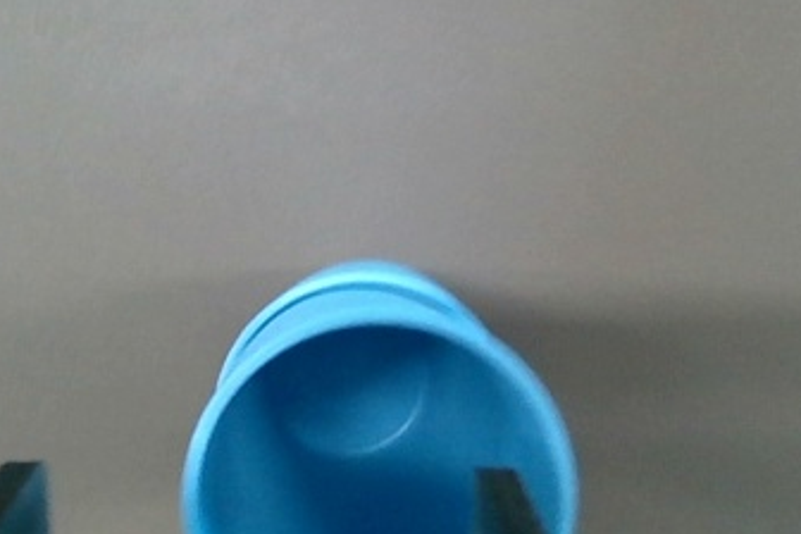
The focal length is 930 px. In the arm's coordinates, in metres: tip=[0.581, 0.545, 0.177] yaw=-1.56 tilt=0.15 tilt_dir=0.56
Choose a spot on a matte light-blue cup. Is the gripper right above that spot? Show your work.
Matte light-blue cup: at (365, 394)
Going straight down, the gripper lands at: (330, 344)
Gap right in the image ≈ 0.012 m
Gap up in the image ≈ -0.017 m
Image right, in the arm's axes = (cos(yaw), sin(yaw)) = (cos(-1.56), sin(-1.56)) = (0.011, -1.000)
Image up, in the arm's axes = (-sin(yaw), cos(yaw)) = (1.000, 0.011)
Move = gap right * image right + gap up * image up = 0.012 * (0.011, -1.000) + (-0.017) * (1.000, 0.011) = (-0.017, -0.012) m
New position = tip + move = (0.581, 0.545) + (-0.017, -0.012) = (0.564, 0.533) m
Distance to move = sqrt((-0.017)^2 + (-0.012)^2) = 0.021 m
Lined up (within 0.02 m)? 0.021 >= 0.02, so no
